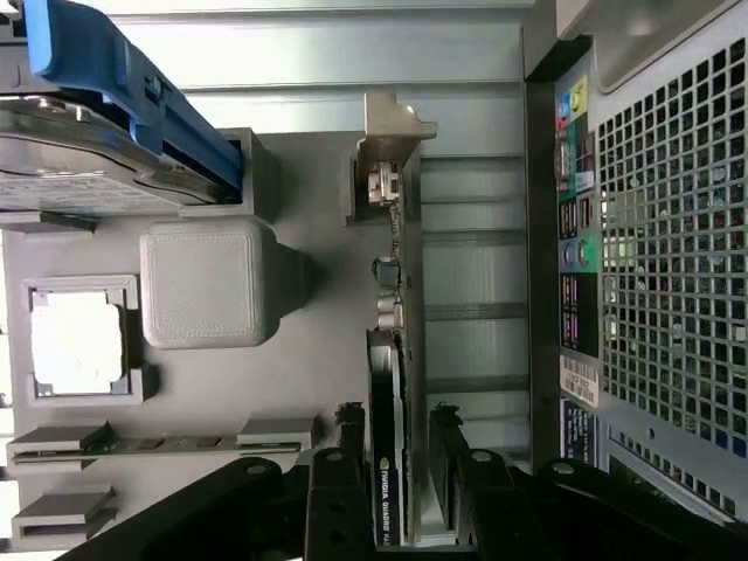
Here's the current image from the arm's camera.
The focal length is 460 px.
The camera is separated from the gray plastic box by 10.1 centimetres.
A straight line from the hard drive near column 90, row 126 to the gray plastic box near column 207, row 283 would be 4.6 centimetres long.
